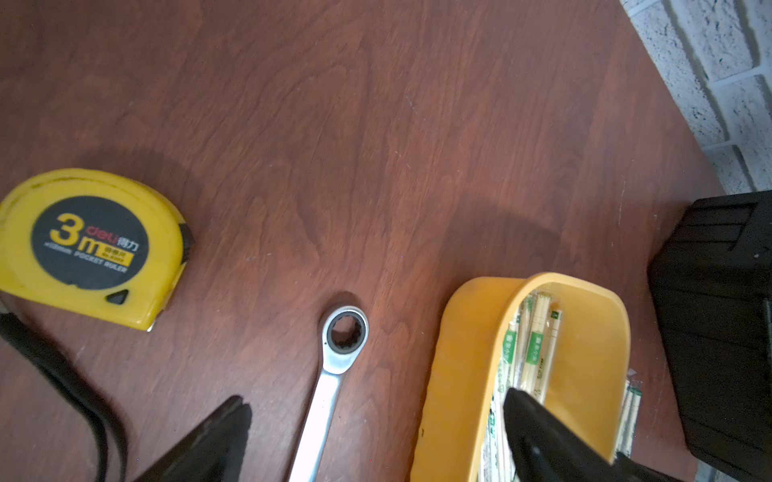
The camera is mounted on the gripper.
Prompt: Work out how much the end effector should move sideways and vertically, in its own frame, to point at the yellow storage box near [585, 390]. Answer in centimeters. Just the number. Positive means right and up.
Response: 18.8, -13.7

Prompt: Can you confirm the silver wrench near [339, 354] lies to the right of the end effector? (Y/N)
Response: N.

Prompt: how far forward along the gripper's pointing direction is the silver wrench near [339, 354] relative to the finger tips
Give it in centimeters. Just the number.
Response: 5.9

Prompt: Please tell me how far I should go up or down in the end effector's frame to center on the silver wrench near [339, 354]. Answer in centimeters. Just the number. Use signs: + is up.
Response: -4.5

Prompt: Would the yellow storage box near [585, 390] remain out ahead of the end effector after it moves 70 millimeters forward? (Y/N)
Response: Y.

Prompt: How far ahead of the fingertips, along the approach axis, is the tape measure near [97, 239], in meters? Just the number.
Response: 0.033

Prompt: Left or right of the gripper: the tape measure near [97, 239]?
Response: left

